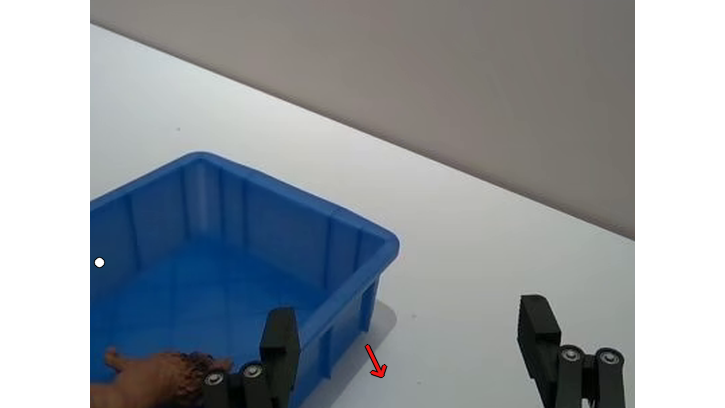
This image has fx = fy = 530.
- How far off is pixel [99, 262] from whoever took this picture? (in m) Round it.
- 0.36 m
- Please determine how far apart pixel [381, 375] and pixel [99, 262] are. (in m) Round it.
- 0.20 m
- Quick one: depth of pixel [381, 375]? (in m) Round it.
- 0.35 m
